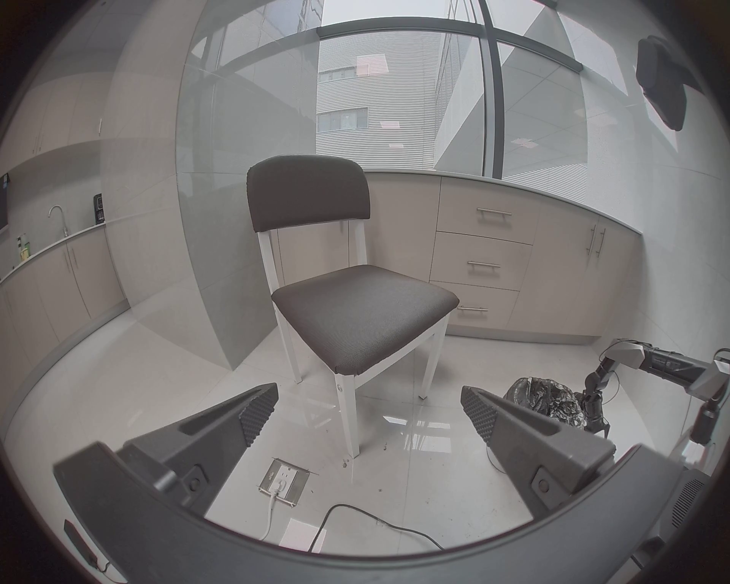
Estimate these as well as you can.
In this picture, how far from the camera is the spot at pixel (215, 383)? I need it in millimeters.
The spot at pixel (215, 383) sits about 680 millimeters away.
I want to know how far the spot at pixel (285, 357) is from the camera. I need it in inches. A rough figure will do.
The camera is 34 inches from the spot at pixel (285, 357).
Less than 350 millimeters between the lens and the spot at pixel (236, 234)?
No
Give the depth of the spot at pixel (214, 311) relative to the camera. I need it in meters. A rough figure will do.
The depth is 0.64 meters.
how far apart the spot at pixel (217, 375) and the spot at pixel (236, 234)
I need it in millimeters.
My estimate is 626 millimeters.
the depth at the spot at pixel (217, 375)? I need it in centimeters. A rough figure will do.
I'd say 72 centimeters.
